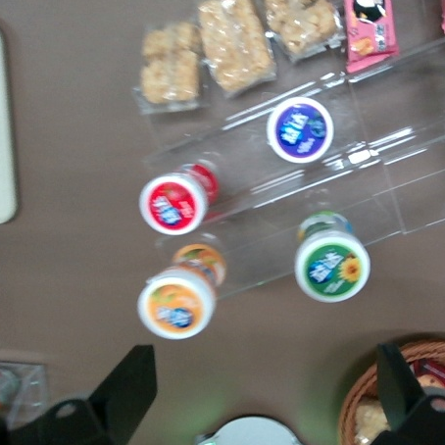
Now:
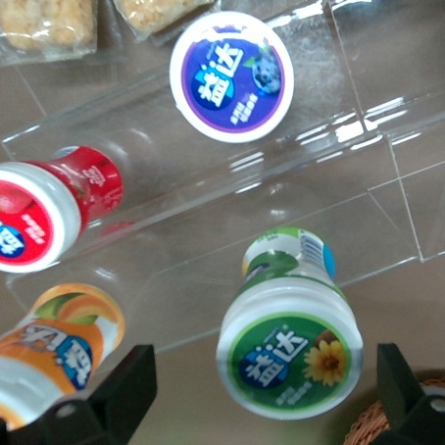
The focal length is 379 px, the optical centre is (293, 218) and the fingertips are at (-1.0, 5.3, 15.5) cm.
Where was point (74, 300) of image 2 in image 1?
[202, 251]
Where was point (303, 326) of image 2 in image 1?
[339, 250]
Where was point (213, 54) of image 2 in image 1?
[291, 118]
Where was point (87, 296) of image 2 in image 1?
[208, 251]
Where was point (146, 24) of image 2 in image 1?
[232, 88]
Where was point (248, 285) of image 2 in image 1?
[309, 235]
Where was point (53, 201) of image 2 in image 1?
[198, 193]
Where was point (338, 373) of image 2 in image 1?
[355, 276]
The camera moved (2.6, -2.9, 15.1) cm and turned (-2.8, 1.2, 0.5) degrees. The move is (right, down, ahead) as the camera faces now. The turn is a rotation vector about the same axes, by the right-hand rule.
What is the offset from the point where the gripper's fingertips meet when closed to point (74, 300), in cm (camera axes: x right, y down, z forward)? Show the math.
Same point in image 1: (202, 251)
Lens distortion: small
Without the rotation = (202, 251) rotated by (2.8, -1.2, -0.5) degrees = (194, 233)
Shift in x = 194 - 74 = 120 px
Pixels from centre = 194 - 293 = -99 px
Depth = (focal length × move right - pixels from centre × move ahead) / shift = (379 × 2.6 - (-99) × 15.1) / 120 = (985.4 - (-1494.9)) / 120 = 2480.3 / 120 = 20.7 cm
Right of the camera = (x - centre x) × depth / focal length = (74 - 293) × 20.7 / 379 = -12.0 cm
Down from the camera = (y - centre y) × depth / focal length = (300 - 218) × 20.7 / 379 = 4.5 cm
From the fingertips = (right, down, depth) - fingertips = (-12.0, 4.5, 20.7) - (-1.0, 5.3, 15.5) = (-11.0, -0.8, 5.2) cm
If I closed now, would that point be between the fingertips? no
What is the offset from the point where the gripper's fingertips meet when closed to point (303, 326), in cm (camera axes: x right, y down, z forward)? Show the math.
Same point in image 1: (339, 250)
Lens distortion: small
Without the rotation = (339, 250) rotated by (2.8, -1.2, -0.5) degrees = (331, 231)
Shift in y = 231 - 326 = -95 px
Pixels from centre = 231 - 218 = 13 px
Depth = (focal length × move down - pixels from centre × move ahead) / shift = (379 × (-2.9) - 13 × 15.1) / (-95) = (-1099.1 - 196.3) / (-95) = -1295.4 / (-95) = 13.6 cm
Right of the camera = (x - centre x) × depth / focal length = (303 - 293) × 13.6 / 379 = 0.4 cm
Down from the camera = (y - centre y) × depth / focal length = (326 - 218) × 13.6 / 379 = 3.9 cm
From the fingertips = (right, down, depth) - fingertips = (0.4, 3.9, 13.6) - (-1.0, 5.3, 15.5) = (1.4, -1.4, -1.9) cm
If I closed now, would that point be between the fingertips? maybe
